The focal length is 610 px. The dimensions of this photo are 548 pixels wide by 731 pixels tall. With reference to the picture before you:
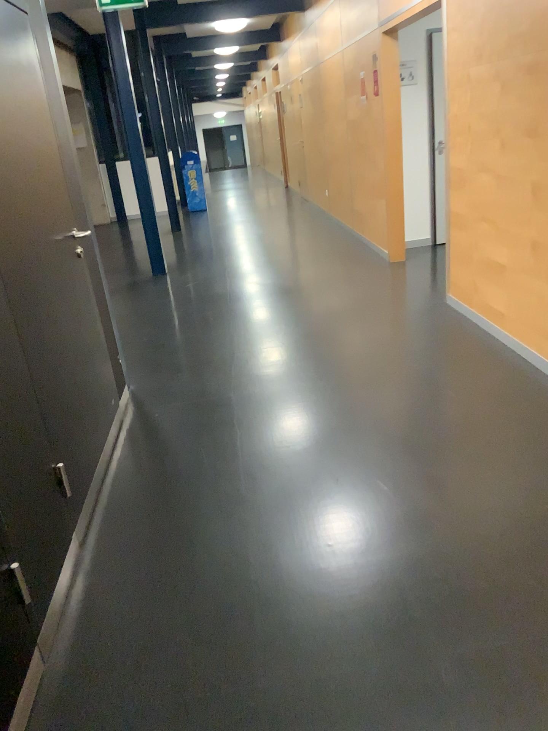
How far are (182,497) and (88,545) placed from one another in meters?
0.42

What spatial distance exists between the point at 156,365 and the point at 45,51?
1.90 m

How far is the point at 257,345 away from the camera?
407 cm

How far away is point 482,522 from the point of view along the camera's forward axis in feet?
6.97

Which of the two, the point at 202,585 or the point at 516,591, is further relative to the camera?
the point at 202,585

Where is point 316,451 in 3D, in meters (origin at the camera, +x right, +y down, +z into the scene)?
(0.20, 0.42, 2.72)

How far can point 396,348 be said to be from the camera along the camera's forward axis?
3.78 meters

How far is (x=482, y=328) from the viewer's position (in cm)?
392

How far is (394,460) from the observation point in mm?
2586

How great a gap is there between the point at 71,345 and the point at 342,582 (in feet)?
4.62

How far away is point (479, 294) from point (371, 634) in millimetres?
2729

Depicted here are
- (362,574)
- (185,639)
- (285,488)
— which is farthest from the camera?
(285,488)

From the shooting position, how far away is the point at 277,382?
347 centimetres

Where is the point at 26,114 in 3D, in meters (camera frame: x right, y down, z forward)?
(-0.88, -0.87, 2.16)

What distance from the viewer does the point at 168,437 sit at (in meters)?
3.00

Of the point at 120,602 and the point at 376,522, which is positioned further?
the point at 376,522

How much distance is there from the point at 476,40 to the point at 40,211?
2.70 m

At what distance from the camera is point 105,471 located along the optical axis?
2727mm

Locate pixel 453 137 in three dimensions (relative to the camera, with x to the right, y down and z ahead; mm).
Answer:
(1170, -1424, 3922)

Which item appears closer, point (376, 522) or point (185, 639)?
point (185, 639)

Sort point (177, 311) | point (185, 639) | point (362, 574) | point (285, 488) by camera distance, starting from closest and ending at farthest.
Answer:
point (185, 639), point (362, 574), point (285, 488), point (177, 311)

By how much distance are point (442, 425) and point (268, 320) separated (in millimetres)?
2010

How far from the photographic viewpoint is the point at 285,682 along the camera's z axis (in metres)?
1.61
